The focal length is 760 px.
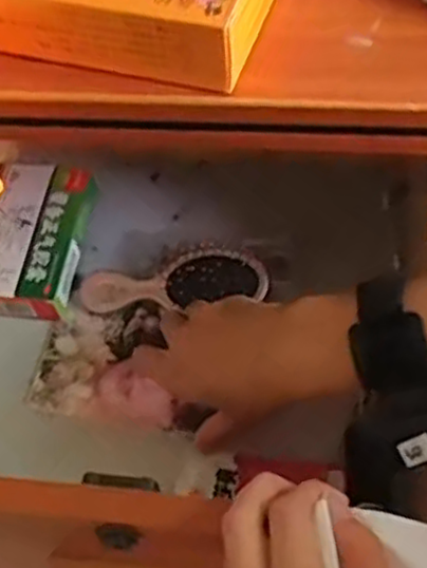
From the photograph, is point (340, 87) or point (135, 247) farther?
point (135, 247)

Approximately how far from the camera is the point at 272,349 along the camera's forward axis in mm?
399

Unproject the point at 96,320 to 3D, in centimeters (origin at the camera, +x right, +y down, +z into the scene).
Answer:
(-8.6, 2.7, 55.2)

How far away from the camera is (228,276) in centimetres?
53.1

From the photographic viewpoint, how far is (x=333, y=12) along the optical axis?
407 mm

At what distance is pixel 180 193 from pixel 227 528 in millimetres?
358

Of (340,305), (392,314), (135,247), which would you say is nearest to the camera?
(392,314)

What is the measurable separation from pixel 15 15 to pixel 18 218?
221mm

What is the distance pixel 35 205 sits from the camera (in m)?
0.580

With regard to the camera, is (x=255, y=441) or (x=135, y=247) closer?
(x=255, y=441)

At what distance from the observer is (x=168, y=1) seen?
357mm

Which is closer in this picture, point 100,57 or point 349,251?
point 100,57

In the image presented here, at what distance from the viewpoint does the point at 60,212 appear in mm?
572

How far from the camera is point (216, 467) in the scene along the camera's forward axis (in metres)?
0.488

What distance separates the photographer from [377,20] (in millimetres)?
398

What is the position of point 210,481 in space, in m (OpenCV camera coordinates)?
(-0.002, 0.127, 0.480)

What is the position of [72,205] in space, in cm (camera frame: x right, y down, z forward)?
(-10.8, -6.0, 58.2)

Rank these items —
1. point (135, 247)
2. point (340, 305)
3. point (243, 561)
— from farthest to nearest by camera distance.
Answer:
1. point (135, 247)
2. point (340, 305)
3. point (243, 561)

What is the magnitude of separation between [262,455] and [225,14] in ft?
0.902

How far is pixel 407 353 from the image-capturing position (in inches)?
13.96

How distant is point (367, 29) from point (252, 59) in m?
0.065

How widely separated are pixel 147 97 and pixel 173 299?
7.46 inches

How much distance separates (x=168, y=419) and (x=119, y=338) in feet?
0.240
